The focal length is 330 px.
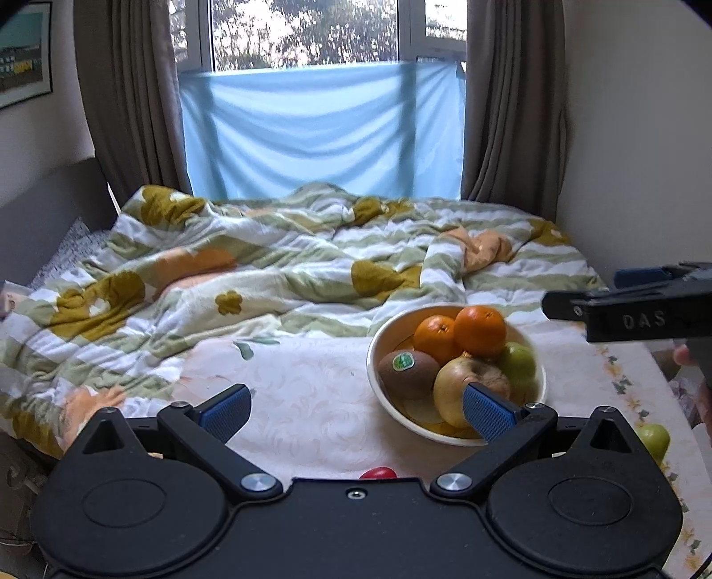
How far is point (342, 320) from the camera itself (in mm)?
717

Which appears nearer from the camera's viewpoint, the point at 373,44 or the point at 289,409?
the point at 289,409

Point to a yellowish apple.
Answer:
(463, 385)

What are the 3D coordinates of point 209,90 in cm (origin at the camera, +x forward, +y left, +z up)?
(114.4, 66.0, 99.3)

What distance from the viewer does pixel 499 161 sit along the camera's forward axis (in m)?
1.222

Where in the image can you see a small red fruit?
[378,473]

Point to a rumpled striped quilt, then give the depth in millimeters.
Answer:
(285,267), 853 millimeters

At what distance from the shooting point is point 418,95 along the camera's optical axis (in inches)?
47.90

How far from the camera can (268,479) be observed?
0.062 metres

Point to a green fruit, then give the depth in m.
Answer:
(519, 361), 0.301 m

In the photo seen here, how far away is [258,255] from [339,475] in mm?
733

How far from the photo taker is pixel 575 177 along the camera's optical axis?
3.421 ft

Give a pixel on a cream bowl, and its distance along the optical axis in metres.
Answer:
[378, 352], 0.356 metres

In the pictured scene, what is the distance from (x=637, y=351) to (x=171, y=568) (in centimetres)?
53.8

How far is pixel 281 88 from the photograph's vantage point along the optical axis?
1181 millimetres

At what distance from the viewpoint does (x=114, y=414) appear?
0.256 feet

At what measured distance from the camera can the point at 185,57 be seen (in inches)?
40.48

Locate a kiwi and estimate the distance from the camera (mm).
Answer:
(407, 373), 309 mm

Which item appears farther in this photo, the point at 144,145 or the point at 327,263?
the point at 144,145

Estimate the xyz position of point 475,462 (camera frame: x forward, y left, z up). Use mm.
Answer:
(68, -28, -35)

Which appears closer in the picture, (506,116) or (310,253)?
(310,253)

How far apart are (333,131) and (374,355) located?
1.286 m

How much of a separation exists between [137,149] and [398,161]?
1.176 meters
